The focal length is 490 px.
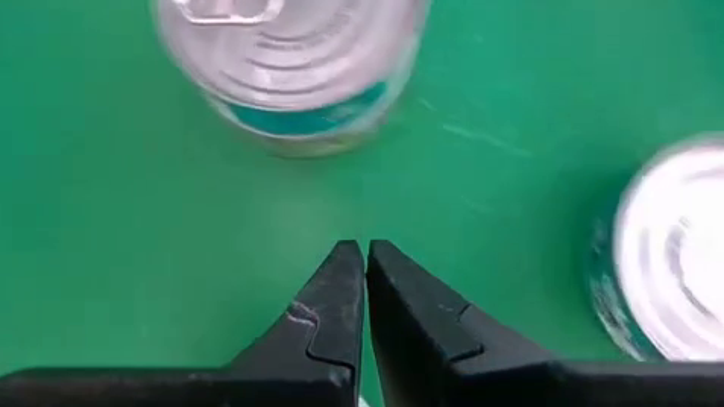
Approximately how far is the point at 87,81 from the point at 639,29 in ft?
0.798

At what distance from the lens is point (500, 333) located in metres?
0.069

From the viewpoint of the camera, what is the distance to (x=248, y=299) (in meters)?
0.194

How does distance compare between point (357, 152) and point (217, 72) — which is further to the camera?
point (357, 152)

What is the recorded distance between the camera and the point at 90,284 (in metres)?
0.195

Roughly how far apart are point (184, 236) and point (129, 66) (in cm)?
8.2

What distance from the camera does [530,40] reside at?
0.707 feet

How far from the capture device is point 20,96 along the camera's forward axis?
0.208m

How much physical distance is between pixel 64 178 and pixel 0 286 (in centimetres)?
5.1

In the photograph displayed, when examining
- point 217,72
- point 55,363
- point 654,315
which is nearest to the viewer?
point 217,72

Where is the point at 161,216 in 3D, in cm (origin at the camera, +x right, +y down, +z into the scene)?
(-8.3, 0.5, 20.0)

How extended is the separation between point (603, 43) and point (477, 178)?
82 mm

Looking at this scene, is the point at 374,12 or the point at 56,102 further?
the point at 56,102

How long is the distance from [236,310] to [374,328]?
0.112 meters

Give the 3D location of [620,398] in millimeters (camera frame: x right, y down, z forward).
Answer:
(18, 14, 37)

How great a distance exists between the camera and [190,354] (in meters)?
0.191

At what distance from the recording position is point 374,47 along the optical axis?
0.487 ft

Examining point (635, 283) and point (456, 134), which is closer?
point (635, 283)

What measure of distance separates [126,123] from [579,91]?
0.194 meters

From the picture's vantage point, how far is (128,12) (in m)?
0.216

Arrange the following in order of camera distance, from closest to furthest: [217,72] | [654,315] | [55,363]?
[217,72] → [654,315] → [55,363]

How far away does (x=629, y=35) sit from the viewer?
21.6 cm

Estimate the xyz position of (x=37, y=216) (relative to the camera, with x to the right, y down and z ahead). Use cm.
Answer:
(-13.8, 0.6, 19.9)
